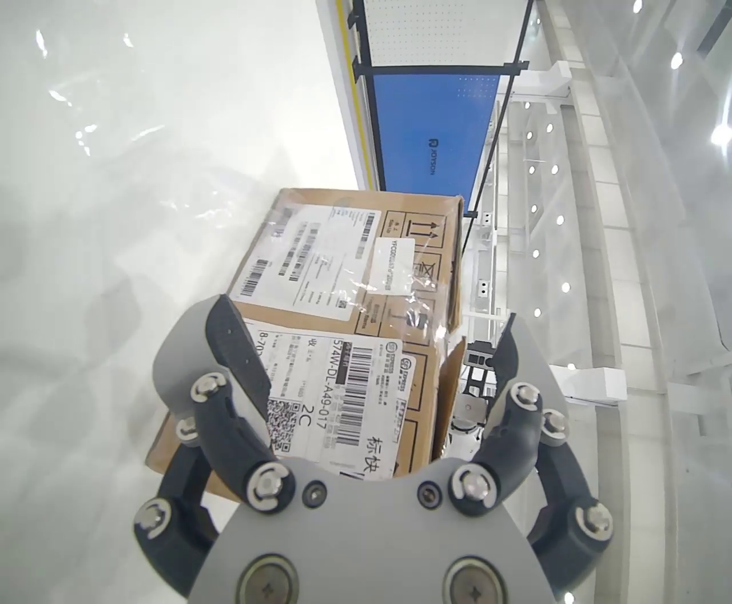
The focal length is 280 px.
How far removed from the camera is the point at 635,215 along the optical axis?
4.30 meters

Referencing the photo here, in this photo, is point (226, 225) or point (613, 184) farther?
point (613, 184)

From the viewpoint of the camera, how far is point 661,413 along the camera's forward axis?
3.86 metres

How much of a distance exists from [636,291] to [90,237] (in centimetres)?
600.2

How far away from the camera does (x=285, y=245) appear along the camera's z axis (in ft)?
0.72

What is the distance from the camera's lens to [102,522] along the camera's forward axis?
5.12 inches

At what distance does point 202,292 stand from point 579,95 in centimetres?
738.4

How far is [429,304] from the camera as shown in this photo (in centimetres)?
18.0

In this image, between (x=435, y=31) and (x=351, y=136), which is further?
(x=351, y=136)

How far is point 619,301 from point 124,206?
576.1 centimetres

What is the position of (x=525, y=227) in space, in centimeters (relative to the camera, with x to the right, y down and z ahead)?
(345.8, -171.7, 618.8)

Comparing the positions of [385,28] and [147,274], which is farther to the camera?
[385,28]

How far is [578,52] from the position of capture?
5.02 meters

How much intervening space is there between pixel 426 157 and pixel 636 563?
558.3 cm

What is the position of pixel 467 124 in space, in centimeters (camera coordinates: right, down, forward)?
(75.8, -145.6, 218.7)

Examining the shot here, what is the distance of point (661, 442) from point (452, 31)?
227.66 inches

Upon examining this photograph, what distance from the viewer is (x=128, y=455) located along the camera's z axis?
0.14m

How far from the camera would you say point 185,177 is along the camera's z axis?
0.517 ft

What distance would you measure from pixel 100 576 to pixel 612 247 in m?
6.02

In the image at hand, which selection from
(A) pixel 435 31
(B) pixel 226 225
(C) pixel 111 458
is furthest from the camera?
(A) pixel 435 31

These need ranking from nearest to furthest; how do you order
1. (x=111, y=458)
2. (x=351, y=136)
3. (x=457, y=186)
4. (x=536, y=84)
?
1. (x=111, y=458)
2. (x=351, y=136)
3. (x=457, y=186)
4. (x=536, y=84)

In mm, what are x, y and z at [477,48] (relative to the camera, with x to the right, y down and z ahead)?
(679, -1679, 1704)

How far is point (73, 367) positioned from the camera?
11.5 cm
